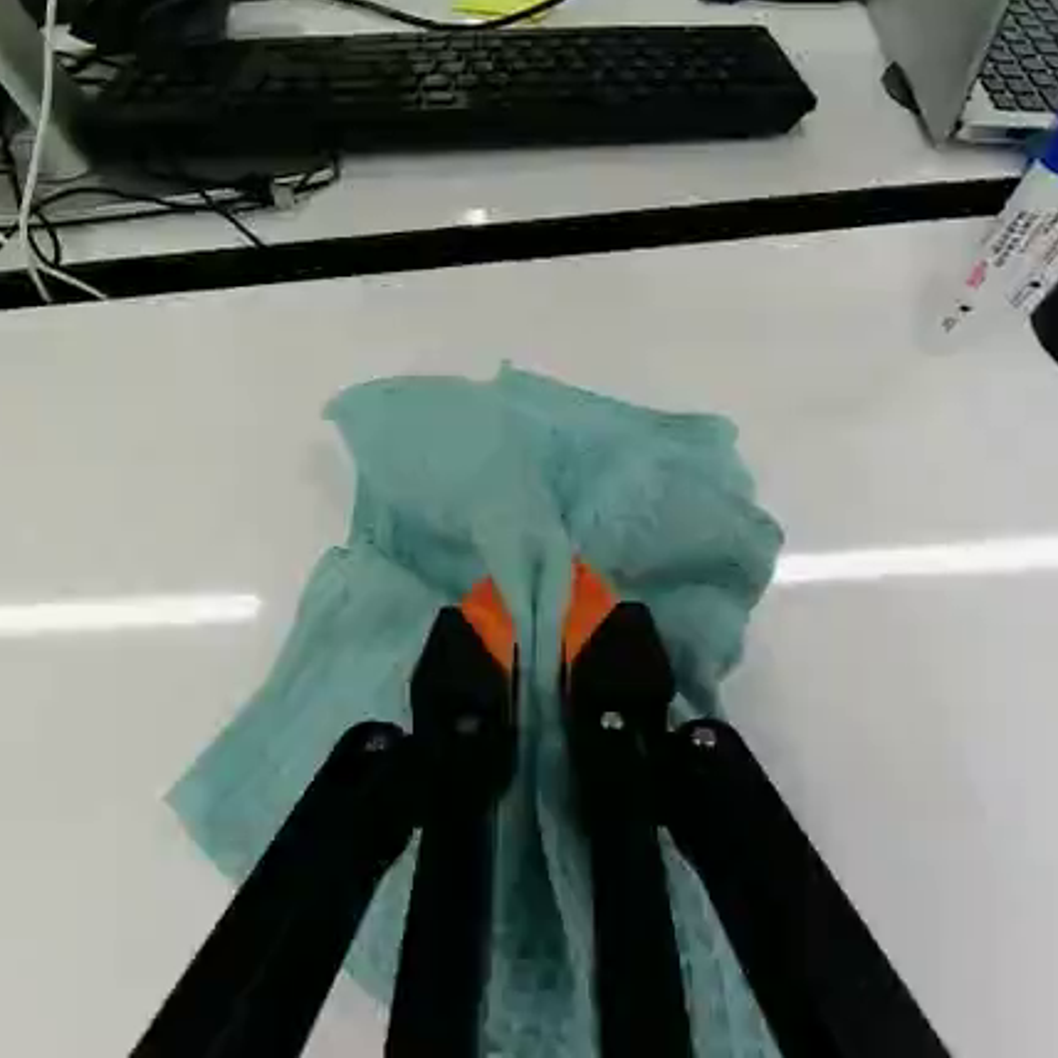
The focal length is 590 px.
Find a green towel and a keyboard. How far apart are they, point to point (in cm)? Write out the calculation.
Green towel: pixel (515, 475), depth ~ 17.9 cm
Keyboard: pixel (404, 92), depth ~ 35.2 cm
Offset across the image ~ 24.5 cm
Depth offset = 35.2 - 17.9 = 17.3 cm
Straight-line distance = sqrt(offset across the image**2 + depth offset**2) = sqrt(24.5**2 + 17.3**2) = 30.0 cm
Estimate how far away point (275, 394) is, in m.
0.28
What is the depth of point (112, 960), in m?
0.18
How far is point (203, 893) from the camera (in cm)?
18.5
